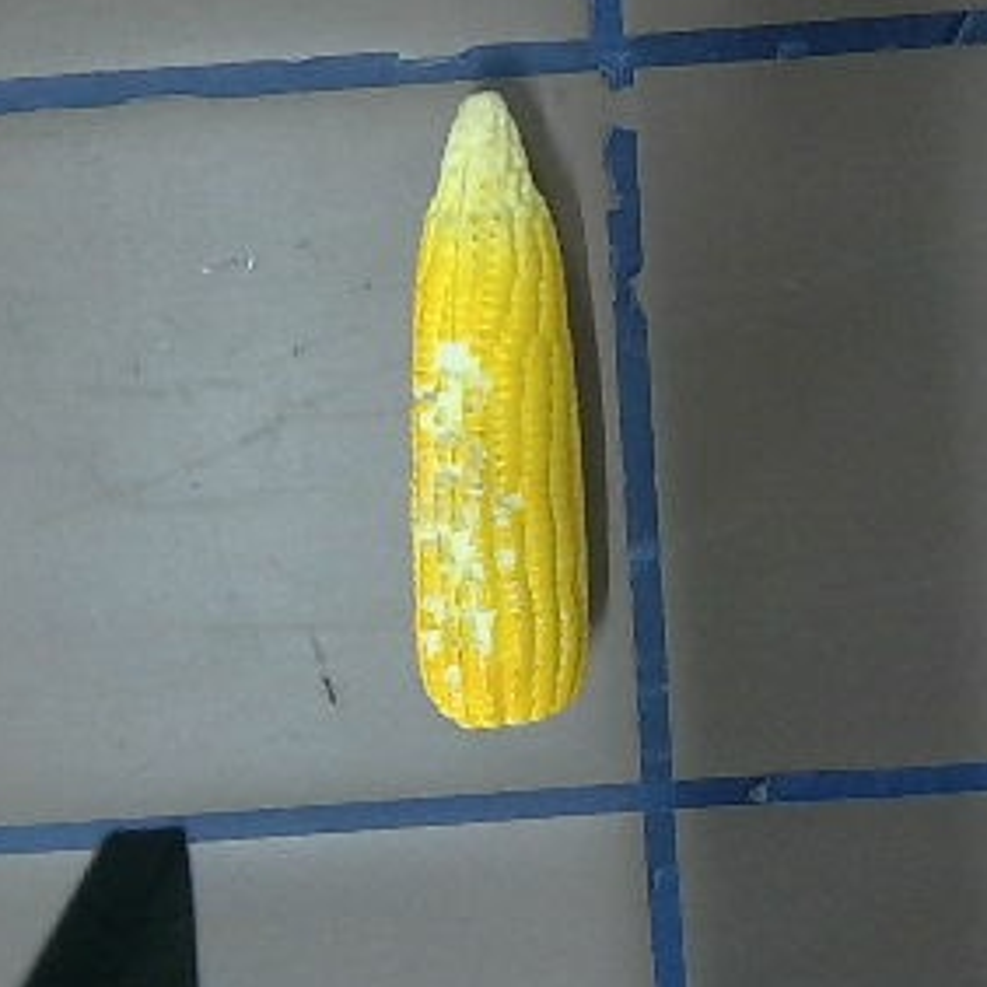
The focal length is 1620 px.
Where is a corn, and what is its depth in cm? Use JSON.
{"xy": [495, 491], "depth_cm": 46.5}
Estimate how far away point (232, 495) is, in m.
0.509
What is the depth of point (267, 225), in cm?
49.2
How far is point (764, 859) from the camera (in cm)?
53.3
